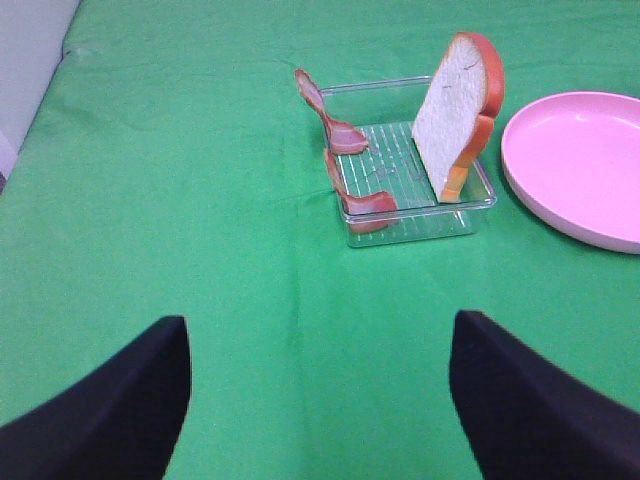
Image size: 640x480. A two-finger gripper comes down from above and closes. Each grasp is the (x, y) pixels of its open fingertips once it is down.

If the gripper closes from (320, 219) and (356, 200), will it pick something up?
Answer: Yes

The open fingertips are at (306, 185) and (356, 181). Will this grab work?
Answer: Yes

